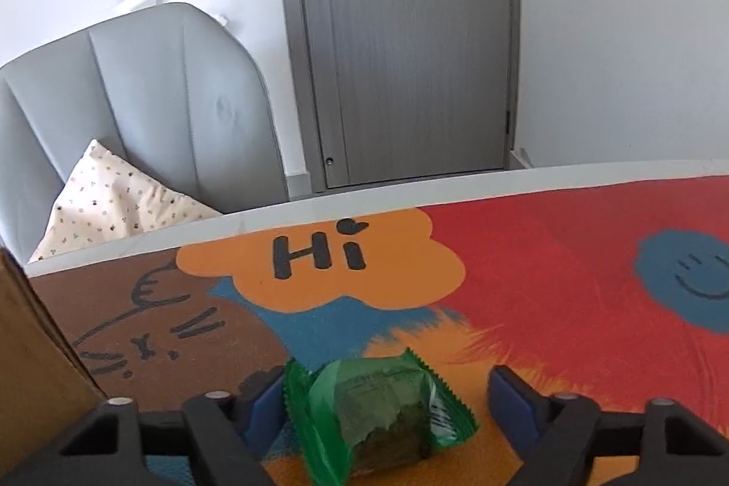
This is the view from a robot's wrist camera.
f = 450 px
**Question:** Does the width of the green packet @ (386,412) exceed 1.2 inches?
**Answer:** yes

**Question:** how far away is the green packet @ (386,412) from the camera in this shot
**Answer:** From the lens, the green packet @ (386,412) is about 11.7 centimeters away.

